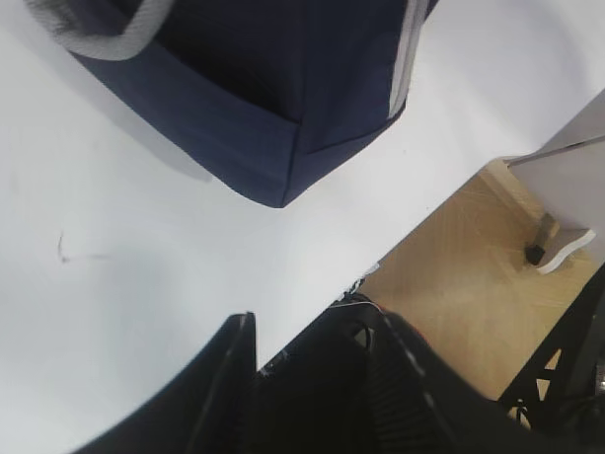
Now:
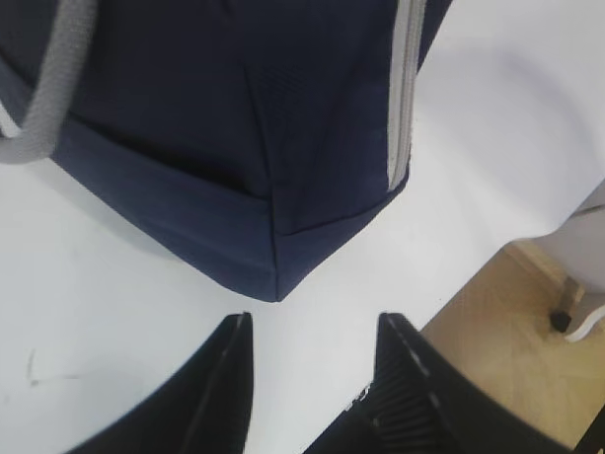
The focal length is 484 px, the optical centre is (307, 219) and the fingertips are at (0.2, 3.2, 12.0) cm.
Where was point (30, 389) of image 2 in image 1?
[61, 265]
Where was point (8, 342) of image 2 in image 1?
[39, 223]
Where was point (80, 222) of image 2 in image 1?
[95, 119]
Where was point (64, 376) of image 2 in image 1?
[91, 256]
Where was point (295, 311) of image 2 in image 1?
[293, 217]
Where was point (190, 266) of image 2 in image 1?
[204, 171]
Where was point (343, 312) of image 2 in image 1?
[337, 221]
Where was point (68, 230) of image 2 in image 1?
[85, 125]
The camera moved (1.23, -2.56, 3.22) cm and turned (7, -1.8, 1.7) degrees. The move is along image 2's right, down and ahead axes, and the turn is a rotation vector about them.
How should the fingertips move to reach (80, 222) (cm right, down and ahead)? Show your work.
Match in image 1: (95, 119)
Lens distortion: small
Without the rotation = (95, 119) rotated by (-7, 1.8, -1.7) degrees = (114, 186)
Shift in y = 186 - 222 = -36 px
Pixels from centre = 186 - 219 = -33 px
Depth = (focal length * move down - pixels from centre * move ahead) / shift = (484 * (-2.56) - (-33) * 3.22) / (-36) = (-1239.04 - (-106.26)) / (-36) = -1132.78 / (-36) = 31.5 cm
Right of the camera = (x - centre x) * depth / focal length = (80 - 307) * 31.5 / 484 = -14.8 cm
Down from the camera = (y - centre y) * depth / focal length = (222 - 219) * 31.5 / 484 = 0.2 cm
From the fingertips = (right, down, depth) - fingertips = (-14.8, 0.2, 31.5) - (0.2, 3.2, 12.0) = (-15.0, -3.0, 19.5) cm
Would the fingertips close on that exact spot? no
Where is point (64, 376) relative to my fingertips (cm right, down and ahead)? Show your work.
Match in image 1: (91, 256)
Lens distortion: small
Without the rotation = (91, 256) rotated by (-7, 1.8, -1.7) degrees = (107, 322)
Shift in y = 322 - 376 = -54 px
Pixels from centre = 322 - 219 = 103 px
Depth = (focal length * move down - pixels from centre * move ahead) / shift = (484 * (-2.56) - 103 * 3.22) / (-54) = (-1239.04 - 331.66) / (-54) = -1570.7 / (-54) = 29.1 cm
Right of the camera ~ -14.4 cm
Down from the camera ~ 9.3 cm
From the fingertips = (right, down, depth) - fingertips = (-14.4, 9.3, 29.1) - (0.2, 3.2, 12.0) = (-14.6, 6.1, 17.1) cm
Would the fingertips close on that exact spot? no
